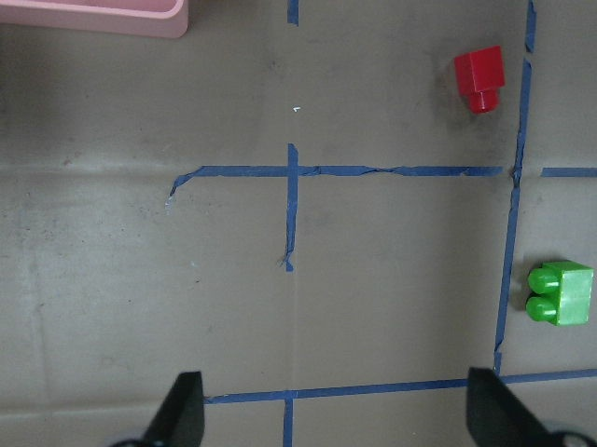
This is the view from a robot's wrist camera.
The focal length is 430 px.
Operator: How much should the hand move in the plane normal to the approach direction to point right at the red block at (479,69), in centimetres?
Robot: right by 15.1 cm; up by 17.1 cm
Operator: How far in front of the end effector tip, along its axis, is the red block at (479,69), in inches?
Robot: about 10.1 in
